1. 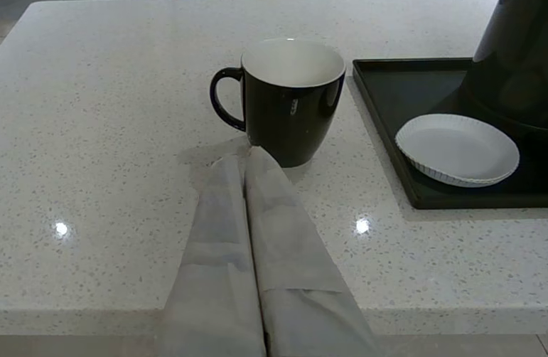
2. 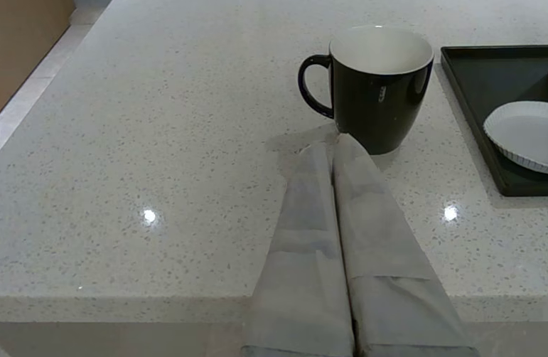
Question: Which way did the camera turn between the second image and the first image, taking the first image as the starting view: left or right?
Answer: Left

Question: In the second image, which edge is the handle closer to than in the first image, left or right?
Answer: Right

